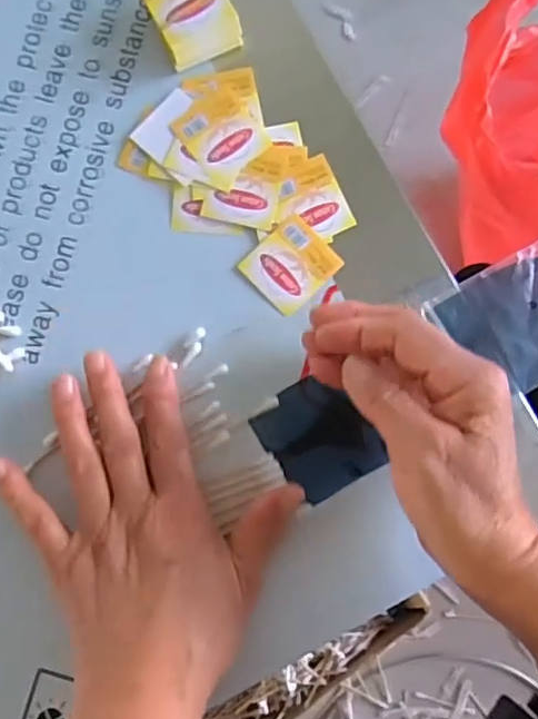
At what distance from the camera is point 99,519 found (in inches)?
12.75

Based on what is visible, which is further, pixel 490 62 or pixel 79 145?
pixel 490 62

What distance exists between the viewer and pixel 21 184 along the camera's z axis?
373 mm

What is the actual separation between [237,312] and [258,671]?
0.608 feet

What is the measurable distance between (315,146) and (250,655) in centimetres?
27.0

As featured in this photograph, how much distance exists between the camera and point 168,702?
28.1cm

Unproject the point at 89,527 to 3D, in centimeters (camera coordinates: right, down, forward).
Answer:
(-8.7, 8.1, 32.4)

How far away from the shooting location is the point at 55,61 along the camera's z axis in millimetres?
380

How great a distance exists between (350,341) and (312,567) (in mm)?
124

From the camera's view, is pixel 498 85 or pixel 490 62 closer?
pixel 490 62

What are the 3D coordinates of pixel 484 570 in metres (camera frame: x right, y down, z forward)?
(0.086, 0.084, 0.263)

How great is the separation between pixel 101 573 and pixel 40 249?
0.577 ft

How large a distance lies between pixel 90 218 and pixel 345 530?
0.713ft

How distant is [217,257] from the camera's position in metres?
0.362

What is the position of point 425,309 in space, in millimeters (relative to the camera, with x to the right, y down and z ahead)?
(83, -26, 354)

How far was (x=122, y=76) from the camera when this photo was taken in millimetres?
378

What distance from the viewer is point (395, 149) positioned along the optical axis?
862 millimetres

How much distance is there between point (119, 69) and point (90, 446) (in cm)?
21.1

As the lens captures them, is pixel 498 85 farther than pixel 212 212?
Yes

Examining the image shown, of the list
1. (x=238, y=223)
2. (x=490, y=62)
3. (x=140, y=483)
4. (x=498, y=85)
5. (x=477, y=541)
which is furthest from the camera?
(x=498, y=85)

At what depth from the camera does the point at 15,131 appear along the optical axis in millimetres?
376

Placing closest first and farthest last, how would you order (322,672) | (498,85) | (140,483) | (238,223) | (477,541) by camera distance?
(477,541) < (140,483) < (238,223) < (498,85) < (322,672)

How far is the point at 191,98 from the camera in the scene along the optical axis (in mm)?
372
